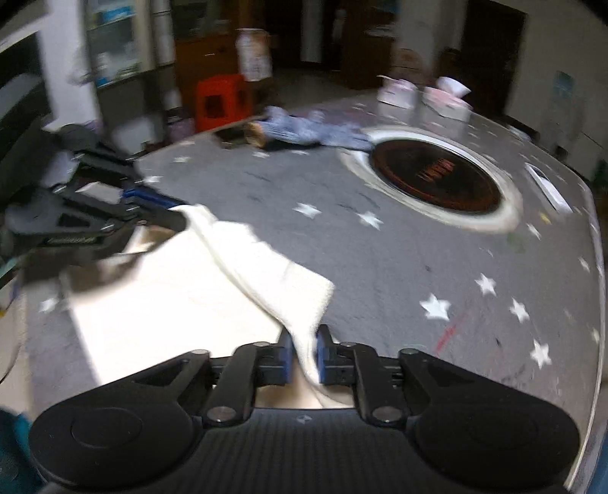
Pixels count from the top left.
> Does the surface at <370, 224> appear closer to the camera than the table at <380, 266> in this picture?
no
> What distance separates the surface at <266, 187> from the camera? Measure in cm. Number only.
33.3
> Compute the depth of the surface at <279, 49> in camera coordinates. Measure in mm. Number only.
3485
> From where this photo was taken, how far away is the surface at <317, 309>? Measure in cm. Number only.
15.2
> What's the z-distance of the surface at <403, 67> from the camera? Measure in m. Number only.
3.153
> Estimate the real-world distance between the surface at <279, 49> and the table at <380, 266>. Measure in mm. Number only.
4673
